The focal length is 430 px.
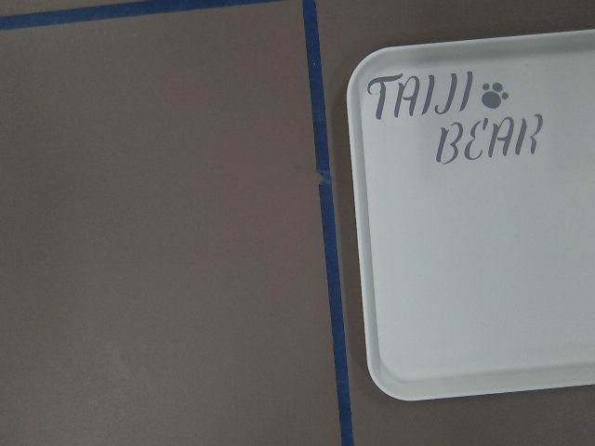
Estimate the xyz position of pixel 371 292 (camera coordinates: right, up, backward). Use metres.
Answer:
(0.057, -0.052, -0.336)

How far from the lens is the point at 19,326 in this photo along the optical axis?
34.5 centimetres

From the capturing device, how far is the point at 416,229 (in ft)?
1.091

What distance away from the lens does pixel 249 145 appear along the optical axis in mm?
329

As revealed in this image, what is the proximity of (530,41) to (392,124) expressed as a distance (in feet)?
0.374

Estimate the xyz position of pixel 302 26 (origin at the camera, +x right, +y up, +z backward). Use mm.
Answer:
(3, 147, -319)

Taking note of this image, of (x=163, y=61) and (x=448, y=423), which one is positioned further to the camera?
(x=448, y=423)

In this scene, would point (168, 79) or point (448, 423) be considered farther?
point (448, 423)

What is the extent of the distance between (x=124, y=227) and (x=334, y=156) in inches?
6.75

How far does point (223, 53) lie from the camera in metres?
0.322

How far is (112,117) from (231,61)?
0.100 meters

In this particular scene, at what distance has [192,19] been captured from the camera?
12.57 inches

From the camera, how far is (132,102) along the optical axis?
0.326m

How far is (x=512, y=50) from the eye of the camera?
31.7cm

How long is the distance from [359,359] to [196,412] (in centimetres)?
13.9

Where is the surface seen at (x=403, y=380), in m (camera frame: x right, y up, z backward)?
(0.083, -0.123, -0.343)

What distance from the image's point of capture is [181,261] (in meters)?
0.339

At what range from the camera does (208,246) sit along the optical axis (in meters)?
0.338

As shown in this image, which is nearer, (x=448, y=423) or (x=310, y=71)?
(x=310, y=71)

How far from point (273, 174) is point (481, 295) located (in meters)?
0.187

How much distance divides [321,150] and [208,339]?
0.570 feet
